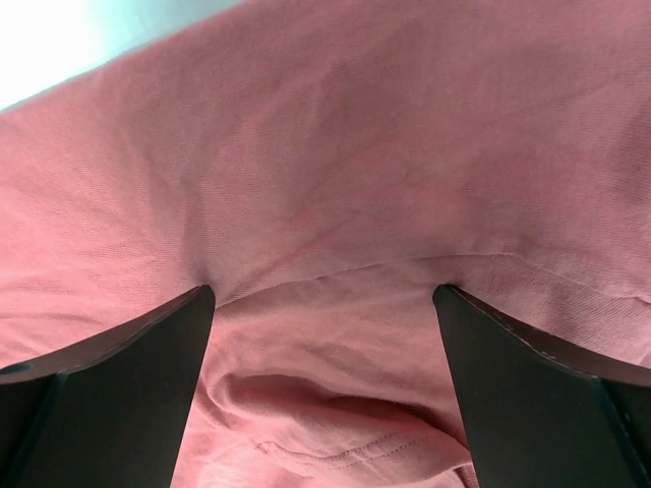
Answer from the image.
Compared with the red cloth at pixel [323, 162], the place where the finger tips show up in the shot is lower.
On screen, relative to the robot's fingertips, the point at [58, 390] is lower.
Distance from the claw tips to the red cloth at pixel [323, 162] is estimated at 5.3 cm.
